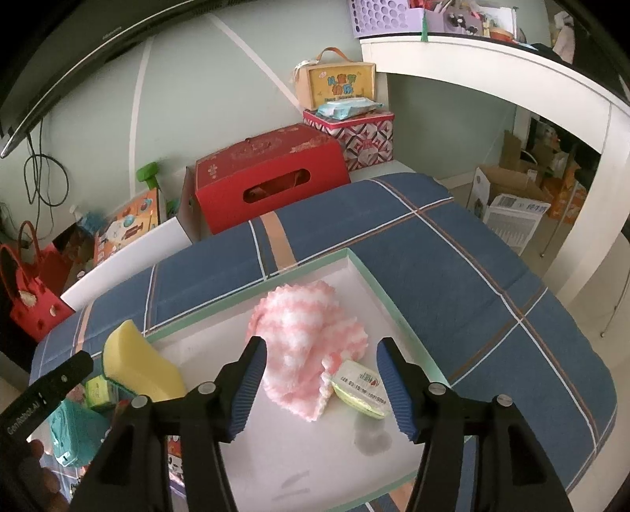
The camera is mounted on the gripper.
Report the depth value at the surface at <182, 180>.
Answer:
approximately 59.8 centimetres
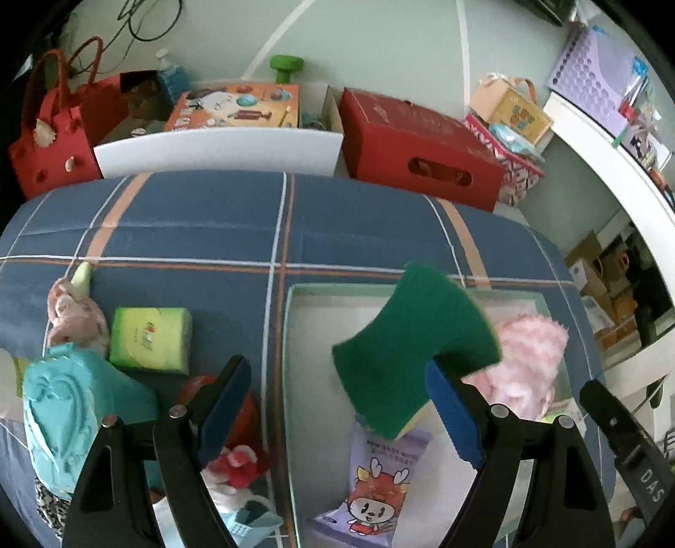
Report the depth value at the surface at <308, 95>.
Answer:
approximately 48.6 centimetres
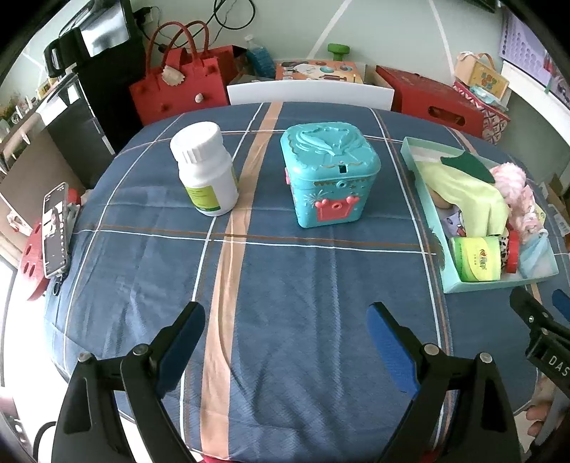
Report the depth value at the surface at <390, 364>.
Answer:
approximately 7.5 centimetres
